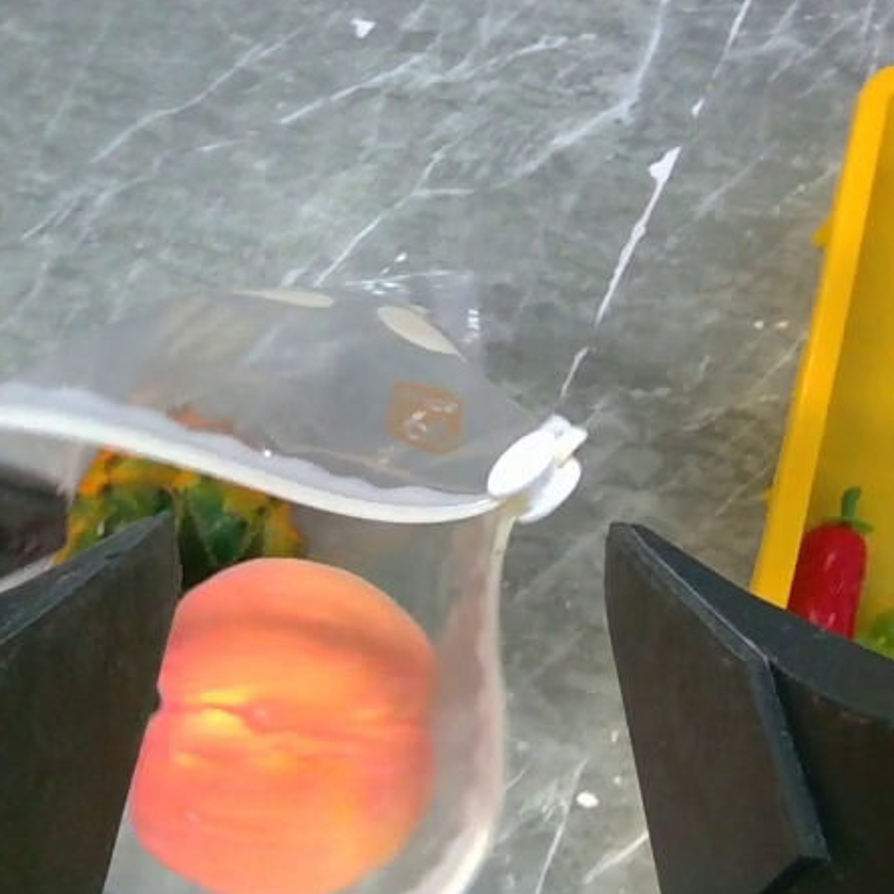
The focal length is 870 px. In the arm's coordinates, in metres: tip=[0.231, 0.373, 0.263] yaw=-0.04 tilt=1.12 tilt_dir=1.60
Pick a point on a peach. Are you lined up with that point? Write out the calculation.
Peach: pixel (282, 778)
Going straight down, the gripper lands at: (496, 610)
Error right in the image ≈ -0.034 m
Error up in the image ≈ -0.045 m
Image right, in the arm's axes = (cos(yaw), sin(yaw)) = (cos(-0.04), sin(-0.04)) = (0.999, -0.040)
Image up, in the arm's axes = (-sin(yaw), cos(yaw)) = (0.040, 0.999)
Move = error right × image right + error up × image up = -0.034 × (0.999, -0.040) + (-0.045) × (0.040, 0.999) = (-0.036, -0.044) m
Target = tip + move = (0.231, 0.373) + (-0.036, -0.044) = (0.195, 0.329) m
Length of the move = √((-0.036)² + (-0.044)²) = 0.057 m
Lined up (within 0.02 m)? 0.057 ≥ 0.02, so no
